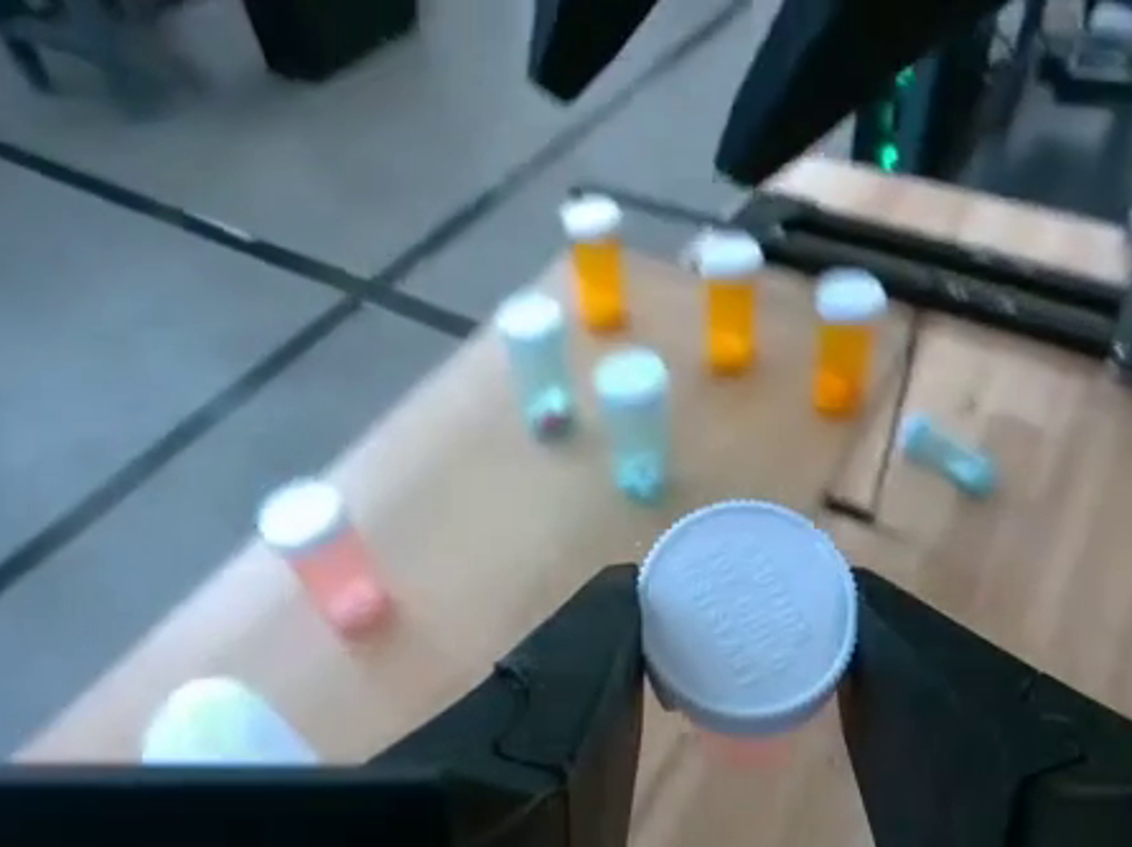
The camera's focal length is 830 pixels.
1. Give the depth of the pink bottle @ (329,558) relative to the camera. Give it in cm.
Roughly 27.2 cm.
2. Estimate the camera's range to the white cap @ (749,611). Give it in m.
Roughly 0.095 m.
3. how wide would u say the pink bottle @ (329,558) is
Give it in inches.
Roughly 0.9 in.
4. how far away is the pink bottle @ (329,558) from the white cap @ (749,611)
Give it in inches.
Roughly 8.5 in.
